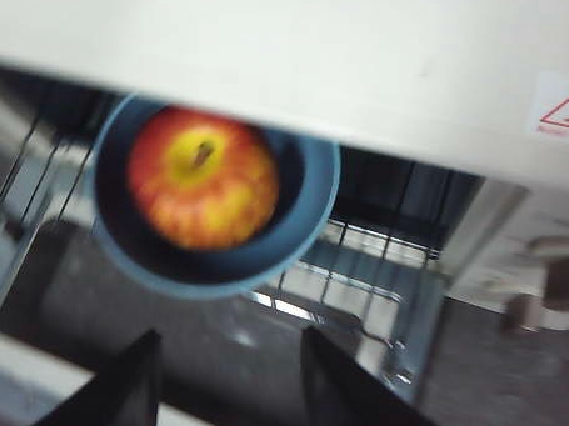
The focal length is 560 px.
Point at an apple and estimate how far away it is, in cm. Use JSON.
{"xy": [203, 183], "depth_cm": 24.5}
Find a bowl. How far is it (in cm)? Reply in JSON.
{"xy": [173, 270], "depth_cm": 25.9}
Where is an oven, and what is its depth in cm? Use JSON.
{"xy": [470, 113], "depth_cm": 16.4}
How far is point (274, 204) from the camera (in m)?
0.26
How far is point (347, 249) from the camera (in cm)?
33.2
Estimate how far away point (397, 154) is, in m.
0.17
